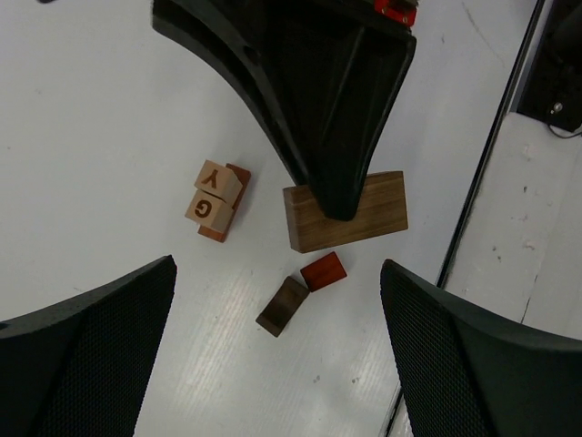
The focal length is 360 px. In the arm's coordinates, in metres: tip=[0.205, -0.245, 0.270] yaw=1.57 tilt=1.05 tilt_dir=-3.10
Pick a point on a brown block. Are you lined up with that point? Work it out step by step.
Brown block: pixel (277, 313)
Where the gripper would land if it went straight down: (301, 274)
Offset right in the image: about -0.025 m
Offset up in the image: about -0.043 m
Image right, in the arm's axes = (cos(yaw), sin(yaw)) = (cos(1.57), sin(1.57)) = (0.001, 1.000)
Image up, in the arm's axes = (-sin(yaw), cos(yaw)) = (-1.000, 0.001)
Move = offset right * image right + offset up * image up = -0.025 * (0.001, 1.000) + (-0.043) * (-1.000, 0.001) = (0.043, -0.025) m
New position = tip + move = (0.205, -0.245) + (0.043, -0.025) = (0.248, -0.270) m
Distance to move = sqrt(0.043^2 + (-0.025)^2) = 0.050 m
Lined up (within 0.02 m)? 0.050 >= 0.02, so no
